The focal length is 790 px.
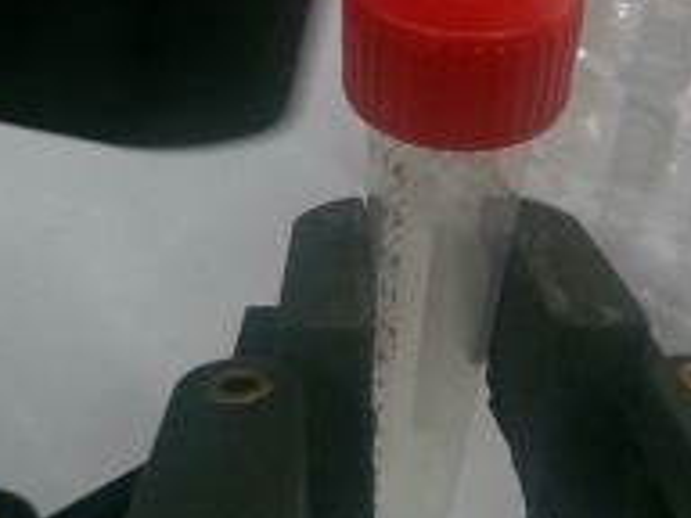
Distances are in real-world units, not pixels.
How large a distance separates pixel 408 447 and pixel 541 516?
0.025 m

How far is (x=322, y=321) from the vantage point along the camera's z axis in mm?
77

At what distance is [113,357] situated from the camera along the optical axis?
0.722ft

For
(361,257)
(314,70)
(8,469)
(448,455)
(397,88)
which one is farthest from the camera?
(314,70)

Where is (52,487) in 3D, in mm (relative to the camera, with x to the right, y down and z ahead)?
(-73, 57, 196)

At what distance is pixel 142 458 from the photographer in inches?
7.82

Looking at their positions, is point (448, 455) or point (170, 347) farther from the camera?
point (170, 347)

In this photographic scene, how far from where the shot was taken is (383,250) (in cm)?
7.9

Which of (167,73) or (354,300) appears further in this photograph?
(354,300)

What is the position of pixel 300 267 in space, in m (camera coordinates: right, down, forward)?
(-0.005, 0.001, 0.085)

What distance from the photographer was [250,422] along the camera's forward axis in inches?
2.65

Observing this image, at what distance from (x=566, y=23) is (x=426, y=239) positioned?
0.078 feet

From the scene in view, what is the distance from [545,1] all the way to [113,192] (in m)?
0.225

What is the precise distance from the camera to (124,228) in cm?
25.4

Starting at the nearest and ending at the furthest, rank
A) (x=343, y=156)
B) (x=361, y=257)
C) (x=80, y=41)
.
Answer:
(x=80, y=41), (x=361, y=257), (x=343, y=156)

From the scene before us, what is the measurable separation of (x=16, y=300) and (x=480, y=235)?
197mm

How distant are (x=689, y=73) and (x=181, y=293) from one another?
5.84 inches

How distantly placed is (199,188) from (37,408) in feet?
0.290

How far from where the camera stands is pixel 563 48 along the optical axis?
6.2cm

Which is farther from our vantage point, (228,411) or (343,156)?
(343,156)

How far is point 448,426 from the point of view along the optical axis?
103 mm

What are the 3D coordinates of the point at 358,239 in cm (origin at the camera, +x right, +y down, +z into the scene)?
(0.2, -0.2, 8.8)

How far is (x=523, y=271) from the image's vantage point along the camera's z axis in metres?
0.085
